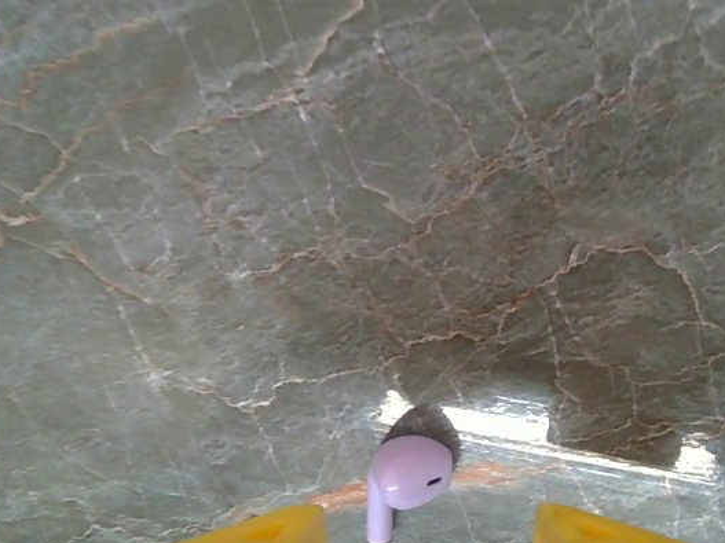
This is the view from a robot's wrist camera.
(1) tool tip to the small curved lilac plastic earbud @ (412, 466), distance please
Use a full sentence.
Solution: The distance separating the small curved lilac plastic earbud @ (412, 466) from the fingertips is 17mm.
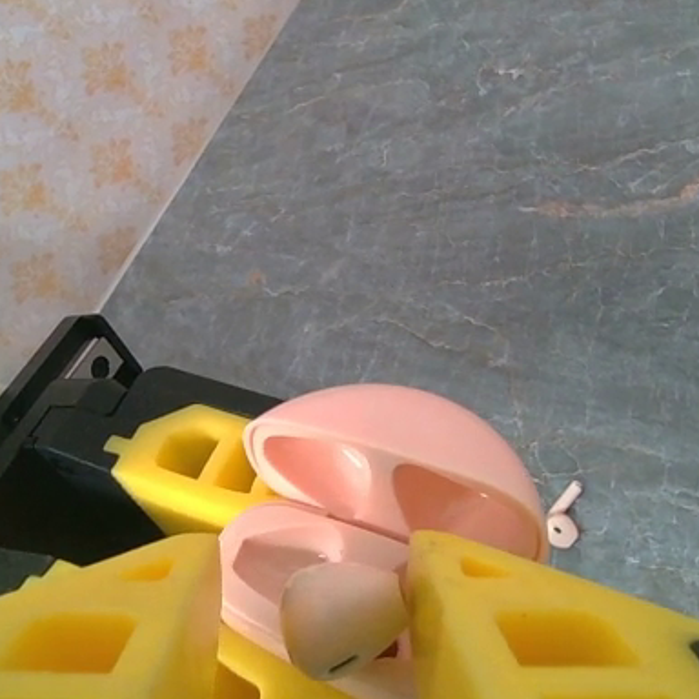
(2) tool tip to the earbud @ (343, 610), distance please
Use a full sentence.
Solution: The distance separating the earbud @ (343, 610) from the fingertips is 8mm.
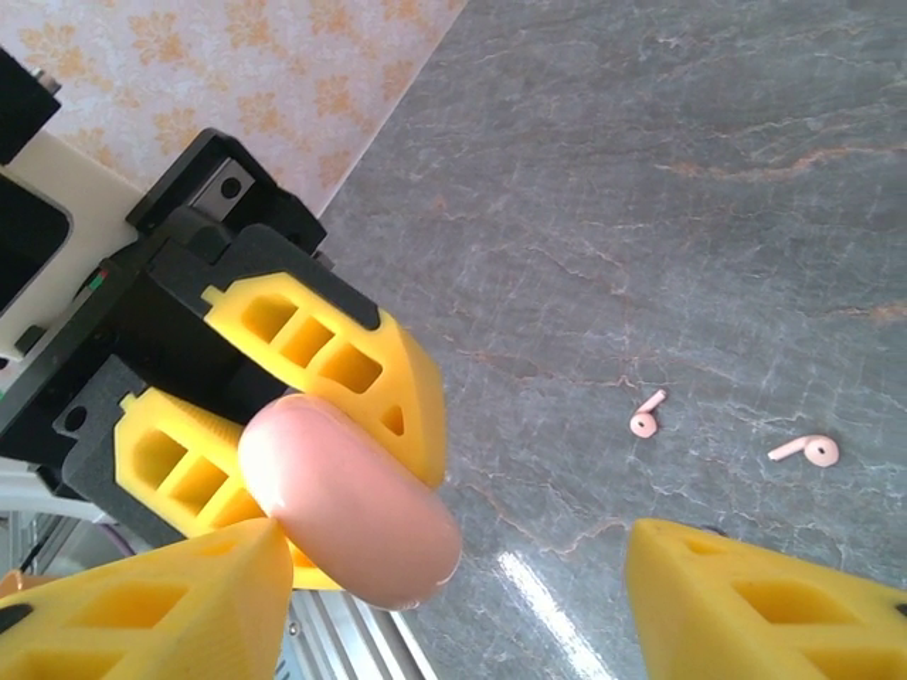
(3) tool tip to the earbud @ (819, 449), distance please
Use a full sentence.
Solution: The distance separating the earbud @ (819, 449) from the fingertips is 280mm.
